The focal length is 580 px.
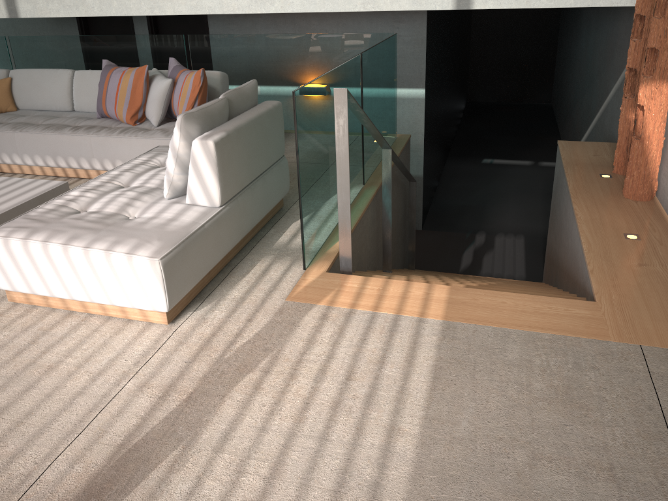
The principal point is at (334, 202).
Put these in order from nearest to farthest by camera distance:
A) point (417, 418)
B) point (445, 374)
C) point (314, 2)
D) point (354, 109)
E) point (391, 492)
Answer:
1. point (391, 492)
2. point (417, 418)
3. point (445, 374)
4. point (354, 109)
5. point (314, 2)

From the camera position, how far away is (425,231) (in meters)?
7.13

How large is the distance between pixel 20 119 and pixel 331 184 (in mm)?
3238

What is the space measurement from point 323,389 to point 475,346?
69 centimetres

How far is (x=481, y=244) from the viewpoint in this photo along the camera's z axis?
22.0 ft

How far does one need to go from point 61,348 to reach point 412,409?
5.12ft

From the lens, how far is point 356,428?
205 cm

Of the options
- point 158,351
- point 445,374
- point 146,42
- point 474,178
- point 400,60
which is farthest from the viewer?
point 474,178

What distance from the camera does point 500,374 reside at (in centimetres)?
229

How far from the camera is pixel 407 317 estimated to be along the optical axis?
8.82 ft

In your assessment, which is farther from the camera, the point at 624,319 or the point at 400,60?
the point at 400,60

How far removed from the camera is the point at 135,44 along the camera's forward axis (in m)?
6.03

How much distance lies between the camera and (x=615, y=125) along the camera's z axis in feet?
18.3

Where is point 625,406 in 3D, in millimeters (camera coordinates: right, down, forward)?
(1060, 744, 2097)

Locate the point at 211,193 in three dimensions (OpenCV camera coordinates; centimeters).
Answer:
(-64, -5, 301)

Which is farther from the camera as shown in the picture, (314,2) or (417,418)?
(314,2)

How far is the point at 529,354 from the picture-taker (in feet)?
7.87

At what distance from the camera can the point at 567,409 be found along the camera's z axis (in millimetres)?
2096

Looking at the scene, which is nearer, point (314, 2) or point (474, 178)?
point (314, 2)

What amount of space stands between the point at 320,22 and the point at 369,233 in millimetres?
3335

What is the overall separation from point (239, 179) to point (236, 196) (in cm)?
10

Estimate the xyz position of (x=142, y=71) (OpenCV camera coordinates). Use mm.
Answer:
(-1564, -1067, 4708)

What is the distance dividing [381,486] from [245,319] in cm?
112
